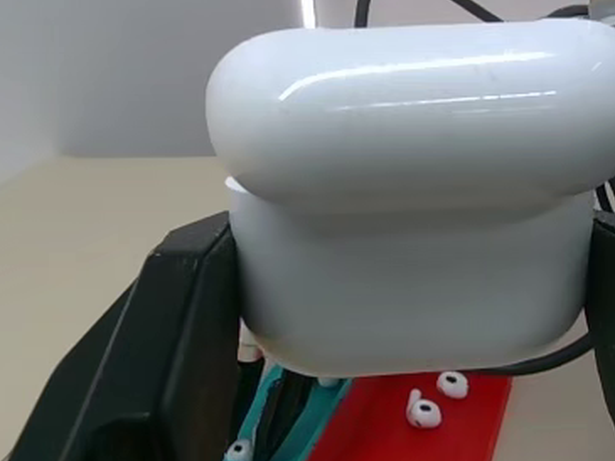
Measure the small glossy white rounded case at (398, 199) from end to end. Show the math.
True size ≈ 4.6 cm
Opposite edges: (231, 206), (590, 192)
Apparent size = √((590 - 231)² + (206 - 192)²) = 359 px
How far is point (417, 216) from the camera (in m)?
0.09
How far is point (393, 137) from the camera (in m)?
0.07
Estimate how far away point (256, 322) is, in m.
0.09
